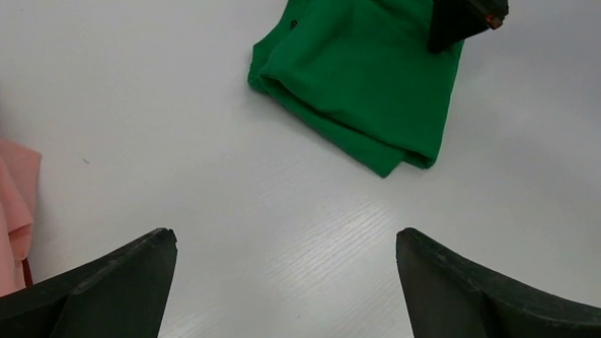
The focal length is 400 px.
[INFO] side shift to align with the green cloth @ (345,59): 5.2 cm to the right
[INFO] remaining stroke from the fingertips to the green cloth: 28.7 cm
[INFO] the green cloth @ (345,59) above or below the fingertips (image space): above
